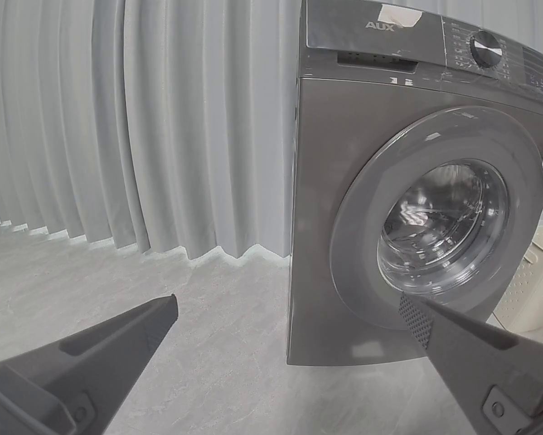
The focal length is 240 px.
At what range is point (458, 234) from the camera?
48.9 cm

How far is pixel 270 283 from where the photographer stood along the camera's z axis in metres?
0.940

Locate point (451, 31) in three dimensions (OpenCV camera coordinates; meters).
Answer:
(0.269, -0.267, 0.222)

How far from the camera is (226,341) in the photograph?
27.88 inches

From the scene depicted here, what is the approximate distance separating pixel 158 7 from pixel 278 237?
40.98 inches

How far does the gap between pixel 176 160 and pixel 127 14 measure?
59.5 cm

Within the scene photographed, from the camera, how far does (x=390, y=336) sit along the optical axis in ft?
1.753

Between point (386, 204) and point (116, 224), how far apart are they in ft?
3.702

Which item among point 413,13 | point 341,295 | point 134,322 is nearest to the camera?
point 134,322

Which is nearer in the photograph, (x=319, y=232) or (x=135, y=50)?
(x=319, y=232)

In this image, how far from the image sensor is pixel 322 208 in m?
0.379

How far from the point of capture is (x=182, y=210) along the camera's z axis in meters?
0.948

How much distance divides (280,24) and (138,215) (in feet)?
3.089

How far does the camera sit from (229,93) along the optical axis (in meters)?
0.736

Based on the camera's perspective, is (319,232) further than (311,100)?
Yes

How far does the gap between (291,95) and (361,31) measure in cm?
51.5

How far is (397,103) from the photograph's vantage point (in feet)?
0.940

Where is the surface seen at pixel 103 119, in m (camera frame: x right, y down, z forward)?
(-0.699, -0.375, 0.791)

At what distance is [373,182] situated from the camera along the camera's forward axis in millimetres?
345

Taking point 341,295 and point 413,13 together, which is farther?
point 341,295

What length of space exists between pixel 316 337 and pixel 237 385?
263mm

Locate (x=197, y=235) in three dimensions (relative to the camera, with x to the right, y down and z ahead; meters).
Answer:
(-0.326, 0.084, 1.027)

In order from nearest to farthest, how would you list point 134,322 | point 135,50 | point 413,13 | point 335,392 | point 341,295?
point 134,322, point 413,13, point 341,295, point 335,392, point 135,50
